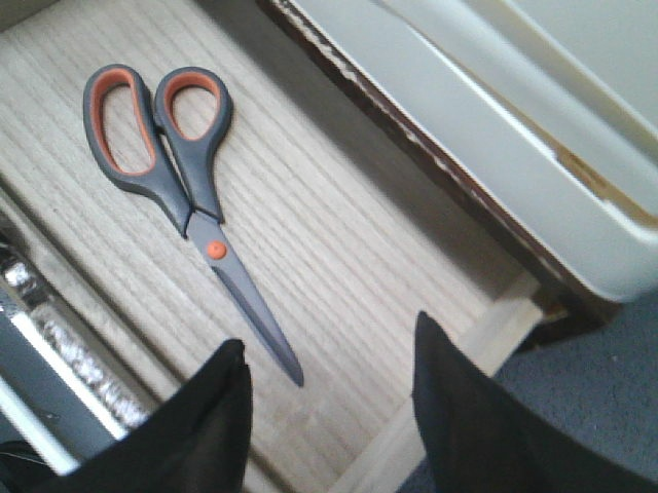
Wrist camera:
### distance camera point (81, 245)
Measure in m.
I'd estimate 0.246m.

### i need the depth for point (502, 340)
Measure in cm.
It's roughly 21.7cm from the lens.

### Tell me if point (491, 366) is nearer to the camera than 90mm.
no

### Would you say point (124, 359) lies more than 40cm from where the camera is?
no

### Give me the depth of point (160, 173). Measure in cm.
I'd say 26.0cm.

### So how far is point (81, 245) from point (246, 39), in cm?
Somewhere around 15.3cm.

